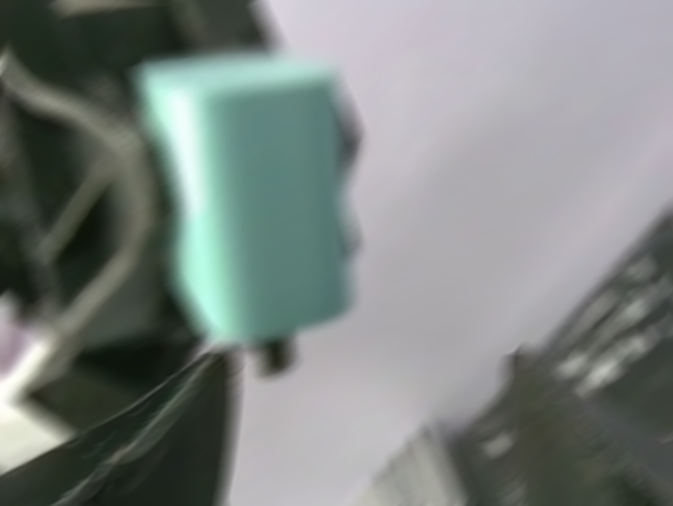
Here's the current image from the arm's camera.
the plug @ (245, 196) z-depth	116 millimetres
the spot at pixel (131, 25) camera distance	222 millimetres
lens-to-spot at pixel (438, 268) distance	766 millimetres
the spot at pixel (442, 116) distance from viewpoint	719 millimetres
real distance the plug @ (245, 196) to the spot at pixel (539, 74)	657 millimetres
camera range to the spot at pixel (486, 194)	746 millimetres
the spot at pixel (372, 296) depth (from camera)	768 millimetres
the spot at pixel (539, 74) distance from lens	715 millimetres
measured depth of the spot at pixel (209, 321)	124 millimetres
